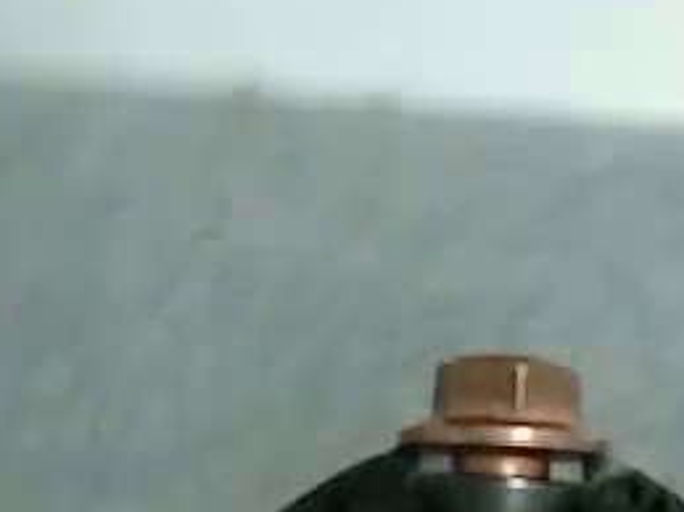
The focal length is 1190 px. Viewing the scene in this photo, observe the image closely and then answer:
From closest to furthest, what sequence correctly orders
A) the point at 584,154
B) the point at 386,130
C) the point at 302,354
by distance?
the point at 302,354 < the point at 584,154 < the point at 386,130

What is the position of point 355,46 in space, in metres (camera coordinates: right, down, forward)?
(0.005, -0.084, 0.482)

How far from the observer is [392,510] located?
11.0cm

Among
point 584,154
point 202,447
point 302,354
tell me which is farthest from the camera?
point 584,154

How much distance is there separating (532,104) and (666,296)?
0.135m

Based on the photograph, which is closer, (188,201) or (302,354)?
(302,354)

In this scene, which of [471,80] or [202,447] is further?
[471,80]

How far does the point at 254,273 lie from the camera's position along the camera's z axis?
40.1 cm

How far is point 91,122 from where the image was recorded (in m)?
0.517

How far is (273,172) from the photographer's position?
0.460m

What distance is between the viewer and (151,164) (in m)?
0.478

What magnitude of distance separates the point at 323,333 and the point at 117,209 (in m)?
0.119

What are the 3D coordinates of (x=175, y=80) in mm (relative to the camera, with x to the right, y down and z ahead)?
(-68, -73, 520)

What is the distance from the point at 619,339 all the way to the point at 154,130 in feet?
0.776

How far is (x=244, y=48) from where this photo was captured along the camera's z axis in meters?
0.500

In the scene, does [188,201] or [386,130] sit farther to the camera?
[386,130]

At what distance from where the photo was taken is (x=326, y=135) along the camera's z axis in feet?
1.580

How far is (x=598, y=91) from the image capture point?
1.489 feet

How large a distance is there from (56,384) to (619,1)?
23.6 centimetres

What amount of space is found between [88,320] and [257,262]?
0.055 meters

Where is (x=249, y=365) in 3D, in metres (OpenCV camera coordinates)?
(-0.026, 0.032, 0.357)

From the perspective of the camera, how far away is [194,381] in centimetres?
35.4

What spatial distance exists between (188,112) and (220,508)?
244mm
